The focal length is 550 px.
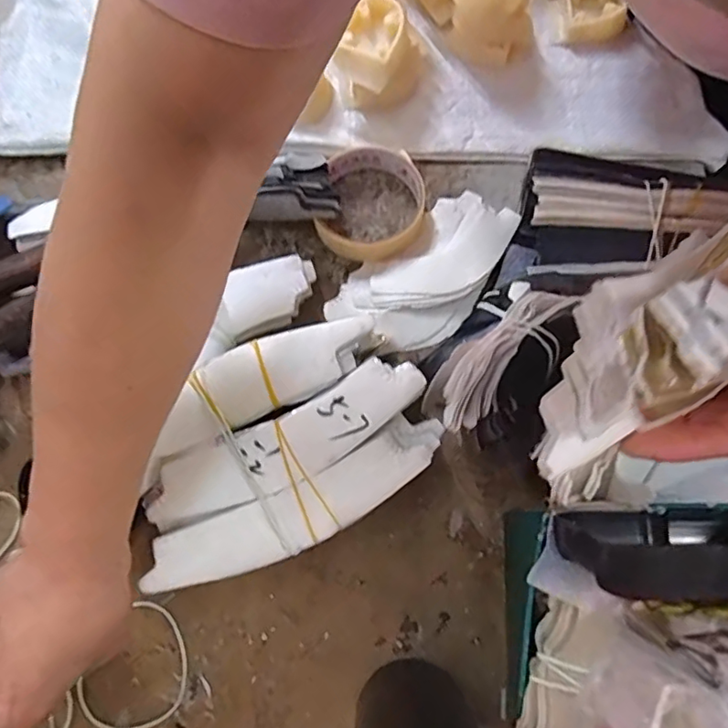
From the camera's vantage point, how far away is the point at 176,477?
0.295 meters

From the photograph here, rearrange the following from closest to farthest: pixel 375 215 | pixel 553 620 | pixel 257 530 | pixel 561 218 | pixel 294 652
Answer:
pixel 553 620 < pixel 257 530 < pixel 294 652 < pixel 561 218 < pixel 375 215

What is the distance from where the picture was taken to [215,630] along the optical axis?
0.342 m

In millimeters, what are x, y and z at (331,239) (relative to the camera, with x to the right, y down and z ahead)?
(-24, -91, 404)

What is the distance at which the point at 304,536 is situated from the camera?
11.64 inches

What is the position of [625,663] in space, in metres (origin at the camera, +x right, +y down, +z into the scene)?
(0.104, 0.119, 0.220)

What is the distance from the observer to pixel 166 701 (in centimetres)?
33.0

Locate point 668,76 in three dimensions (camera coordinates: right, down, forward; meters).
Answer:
(0.245, -0.232, 0.446)

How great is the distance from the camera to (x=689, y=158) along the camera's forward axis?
0.426 metres

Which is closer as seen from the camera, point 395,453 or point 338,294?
point 395,453

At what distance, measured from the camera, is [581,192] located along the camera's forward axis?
1.224 feet

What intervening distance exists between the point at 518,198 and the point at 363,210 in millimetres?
118

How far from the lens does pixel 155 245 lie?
7.80 inches

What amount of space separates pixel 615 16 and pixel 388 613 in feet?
1.591

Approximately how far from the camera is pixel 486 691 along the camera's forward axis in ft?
1.081

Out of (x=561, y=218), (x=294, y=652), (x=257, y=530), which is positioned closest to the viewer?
(x=257, y=530)

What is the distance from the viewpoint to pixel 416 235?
41.0 cm

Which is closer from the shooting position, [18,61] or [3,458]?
[3,458]

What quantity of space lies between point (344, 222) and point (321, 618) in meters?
0.276

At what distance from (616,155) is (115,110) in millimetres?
378

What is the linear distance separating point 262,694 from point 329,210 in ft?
1.022

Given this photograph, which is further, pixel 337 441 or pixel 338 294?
pixel 338 294

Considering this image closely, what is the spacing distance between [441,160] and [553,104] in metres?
0.106
